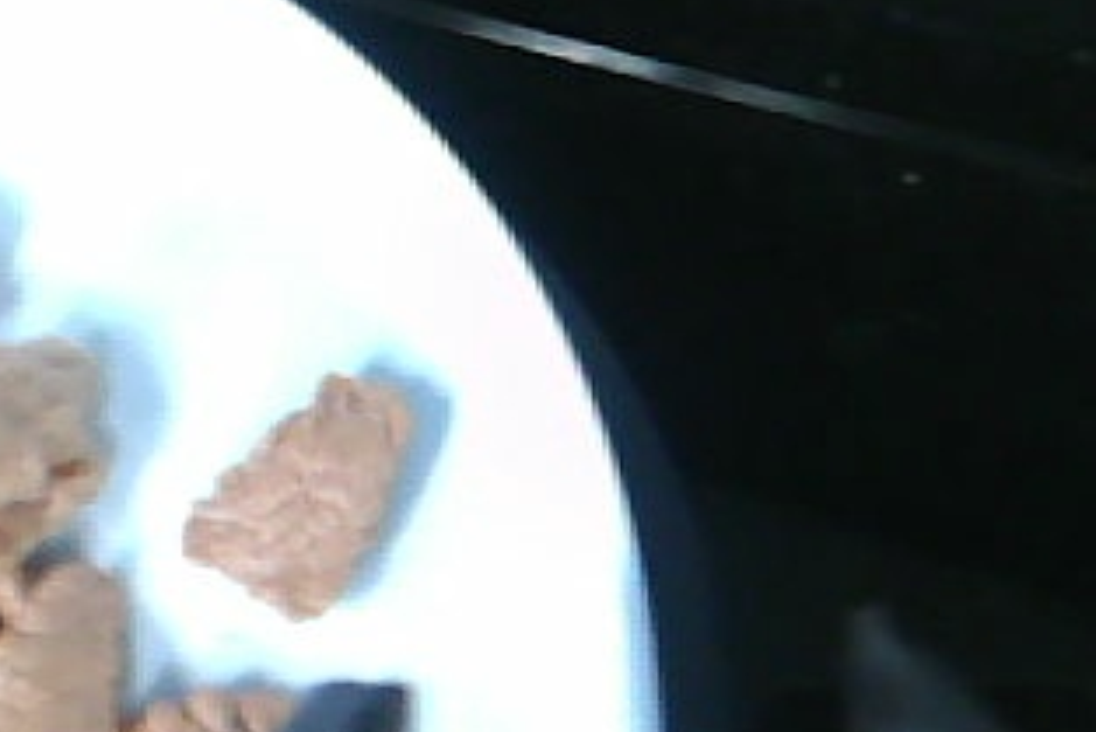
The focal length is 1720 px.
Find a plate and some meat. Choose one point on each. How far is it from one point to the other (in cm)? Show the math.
Plate: pixel (208, 197), depth ≈ 18.0 cm
Meat: pixel (288, 523), depth ≈ 16.8 cm
Gap across the image ≈ 3.4 cm
Depth gap = 18.0 − 16.8 = 1.2 cm
Total distance = √(gap across the image² + depth gap²) = √(3.4² + 1.2²) = 3.6 cm
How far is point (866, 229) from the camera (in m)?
0.174
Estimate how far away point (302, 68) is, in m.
0.167
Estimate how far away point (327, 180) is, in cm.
17.1
